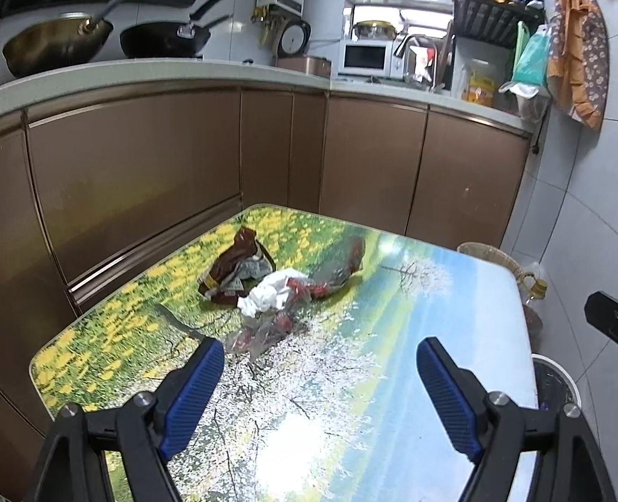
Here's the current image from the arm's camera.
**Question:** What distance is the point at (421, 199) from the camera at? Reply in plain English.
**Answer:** Along the camera's viewing axis, the point at (421, 199) is 1167mm out.

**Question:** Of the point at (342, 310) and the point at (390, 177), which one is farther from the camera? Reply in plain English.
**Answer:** Out of the point at (390, 177) and the point at (342, 310), the one further from the camera is the point at (390, 177).

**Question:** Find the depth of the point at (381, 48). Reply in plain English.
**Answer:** The point at (381, 48) appears at a camera distance of 1348mm.

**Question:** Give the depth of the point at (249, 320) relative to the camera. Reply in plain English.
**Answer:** The distance from the camera to the point at (249, 320) is 305mm.

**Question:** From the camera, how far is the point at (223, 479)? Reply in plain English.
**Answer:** The camera's distance to the point at (223, 479) comes out to 166mm.

